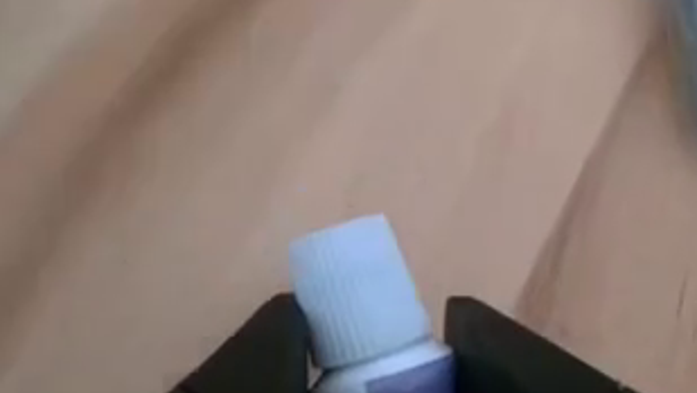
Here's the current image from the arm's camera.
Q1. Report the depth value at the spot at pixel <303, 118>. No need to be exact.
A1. 6 in or so.

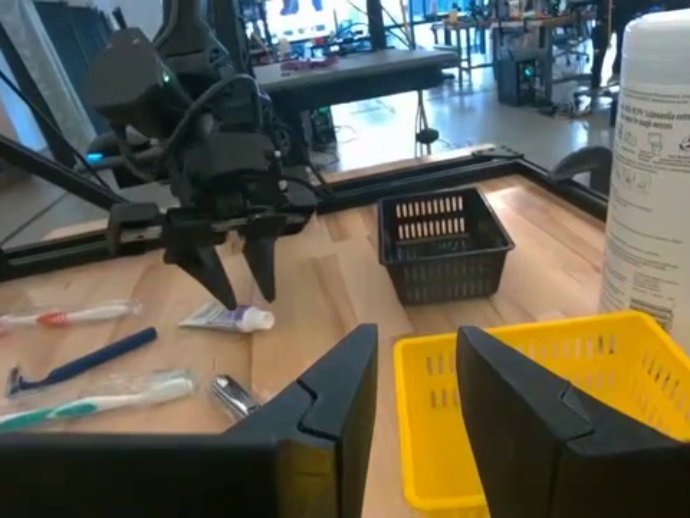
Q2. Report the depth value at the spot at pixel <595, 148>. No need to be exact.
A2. 23 in or so.

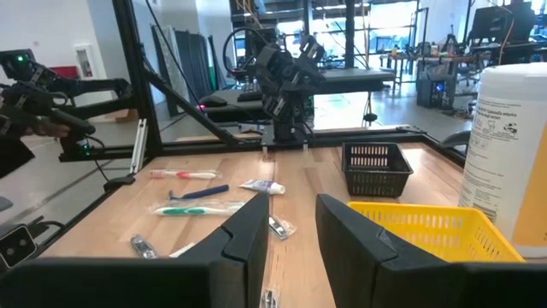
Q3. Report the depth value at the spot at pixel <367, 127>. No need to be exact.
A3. 34 in or so.

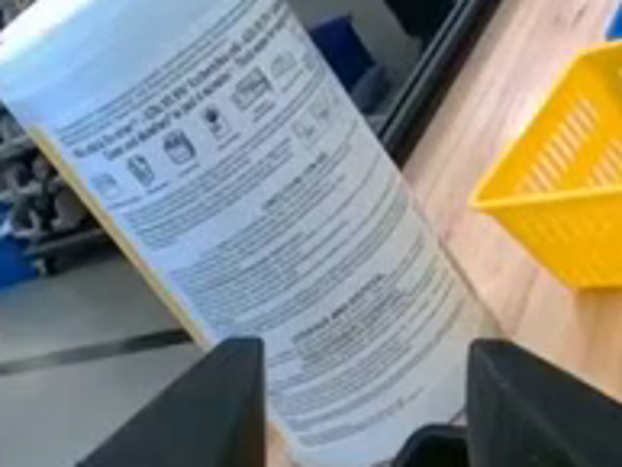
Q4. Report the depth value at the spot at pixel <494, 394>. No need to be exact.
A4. 4 in or so.

